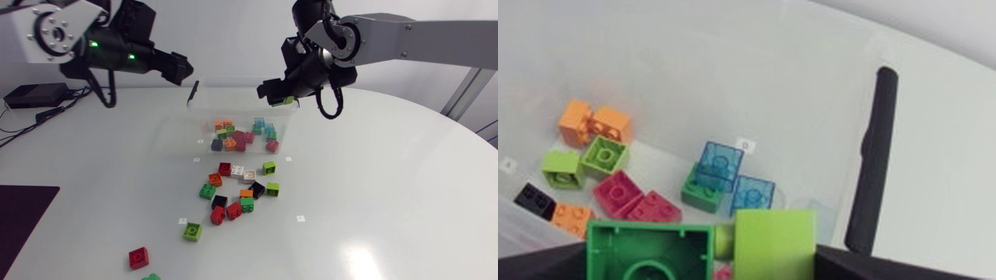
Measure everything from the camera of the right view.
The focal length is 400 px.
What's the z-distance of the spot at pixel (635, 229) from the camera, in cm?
10.3 centimetres
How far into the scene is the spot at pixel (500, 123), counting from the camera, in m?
0.287 metres
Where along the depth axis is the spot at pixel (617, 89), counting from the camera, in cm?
33.1 centimetres
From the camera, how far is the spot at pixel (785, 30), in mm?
244 millimetres
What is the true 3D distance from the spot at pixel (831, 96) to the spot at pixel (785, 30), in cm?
5.4 centimetres
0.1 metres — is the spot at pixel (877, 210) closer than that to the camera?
no
